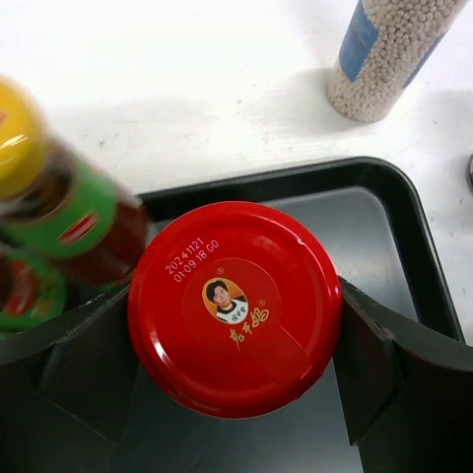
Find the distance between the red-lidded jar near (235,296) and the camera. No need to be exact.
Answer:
Its depth is about 0.12 m.
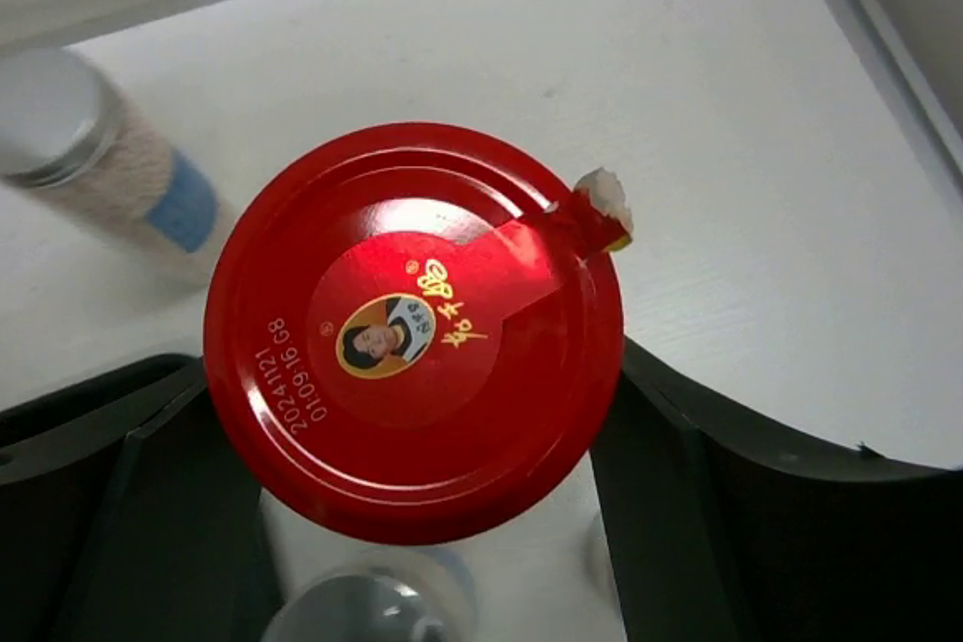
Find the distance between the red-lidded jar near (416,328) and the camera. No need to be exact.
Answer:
Its depth is about 0.10 m.
